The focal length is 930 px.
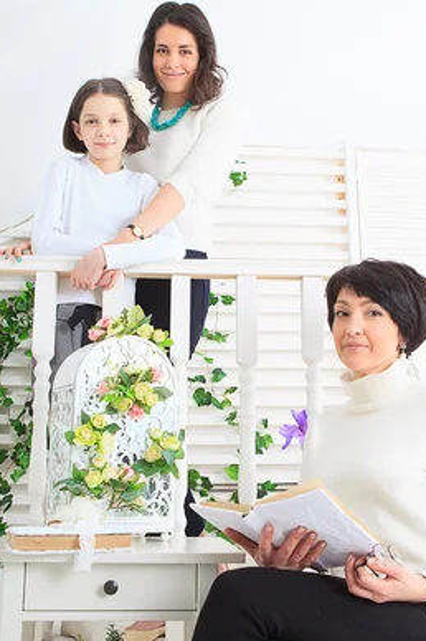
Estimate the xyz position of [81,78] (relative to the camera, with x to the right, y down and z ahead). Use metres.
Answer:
(-0.53, -0.98, 3.74)

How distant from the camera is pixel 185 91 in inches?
89.8

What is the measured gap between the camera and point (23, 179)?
3952mm

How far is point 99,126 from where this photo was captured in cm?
210

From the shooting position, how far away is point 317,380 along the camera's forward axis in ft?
6.60

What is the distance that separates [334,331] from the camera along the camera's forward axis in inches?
66.1

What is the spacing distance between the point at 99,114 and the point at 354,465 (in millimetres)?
1020

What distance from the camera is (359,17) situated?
3.62m

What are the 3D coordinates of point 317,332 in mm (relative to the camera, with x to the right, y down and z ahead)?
(229, 27, 2035)

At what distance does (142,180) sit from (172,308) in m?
0.34

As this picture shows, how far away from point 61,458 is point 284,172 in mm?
2837

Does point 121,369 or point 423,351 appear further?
point 423,351

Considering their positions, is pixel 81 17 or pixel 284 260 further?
pixel 284 260

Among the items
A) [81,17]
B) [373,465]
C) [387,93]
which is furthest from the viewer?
[387,93]

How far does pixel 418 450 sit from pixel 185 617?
1.57ft

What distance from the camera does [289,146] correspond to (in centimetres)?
436

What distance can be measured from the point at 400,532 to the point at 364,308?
0.39m

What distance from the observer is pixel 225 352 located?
4143 millimetres

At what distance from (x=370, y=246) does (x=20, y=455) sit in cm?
183

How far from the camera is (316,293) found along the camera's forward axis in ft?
6.71

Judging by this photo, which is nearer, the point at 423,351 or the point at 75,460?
the point at 75,460

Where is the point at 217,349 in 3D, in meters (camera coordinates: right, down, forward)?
(0.02, 0.13, 4.11)

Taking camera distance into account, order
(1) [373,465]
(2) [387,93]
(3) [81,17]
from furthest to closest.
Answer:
1. (2) [387,93]
2. (3) [81,17]
3. (1) [373,465]
